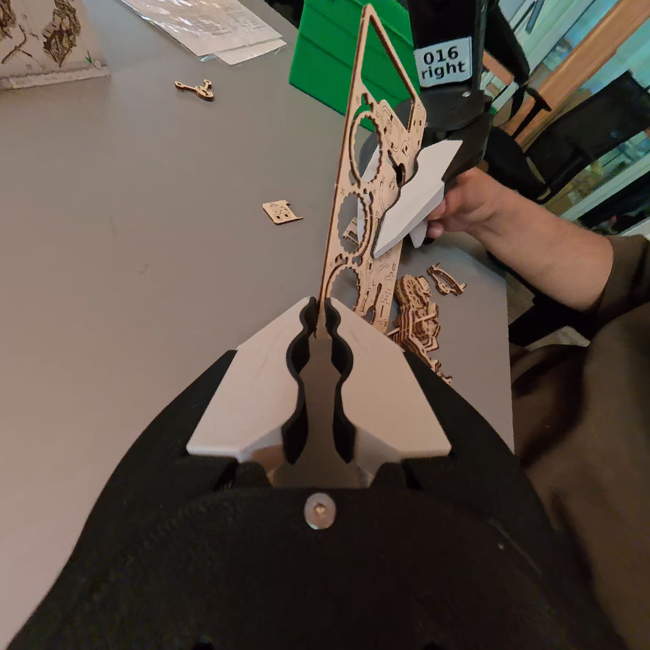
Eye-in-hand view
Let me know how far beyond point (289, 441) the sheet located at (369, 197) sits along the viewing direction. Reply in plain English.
9.3 centimeters, approximately.
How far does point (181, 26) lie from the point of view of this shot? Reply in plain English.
About 30.8 centimeters from the camera.
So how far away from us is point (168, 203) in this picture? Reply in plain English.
Its depth is about 19.1 centimeters.
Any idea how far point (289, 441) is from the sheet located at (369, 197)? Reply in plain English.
I get 14.6 centimeters.
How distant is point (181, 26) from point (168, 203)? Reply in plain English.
That's roughly 28.3 centimeters.
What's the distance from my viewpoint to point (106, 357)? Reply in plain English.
The depth is 13.3 centimeters.
